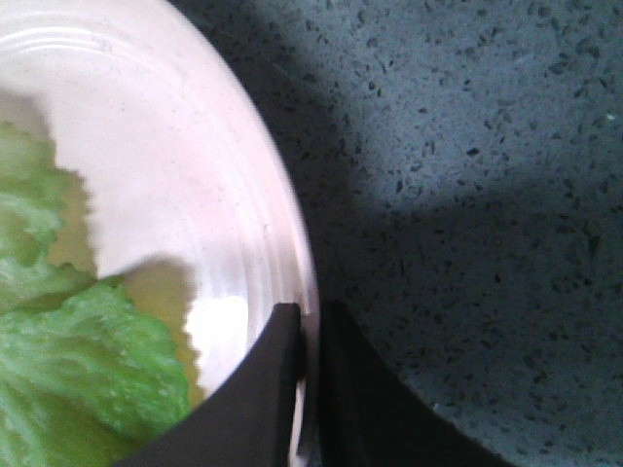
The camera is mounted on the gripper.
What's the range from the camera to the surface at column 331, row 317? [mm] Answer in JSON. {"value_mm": 106}
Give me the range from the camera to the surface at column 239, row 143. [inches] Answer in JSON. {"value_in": 5.2}
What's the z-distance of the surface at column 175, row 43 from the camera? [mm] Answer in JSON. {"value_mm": 136}
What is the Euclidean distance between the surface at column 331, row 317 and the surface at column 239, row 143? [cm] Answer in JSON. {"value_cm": 5.6}
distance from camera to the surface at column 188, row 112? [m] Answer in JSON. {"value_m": 0.143}
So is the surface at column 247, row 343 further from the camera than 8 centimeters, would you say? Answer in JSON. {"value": true}
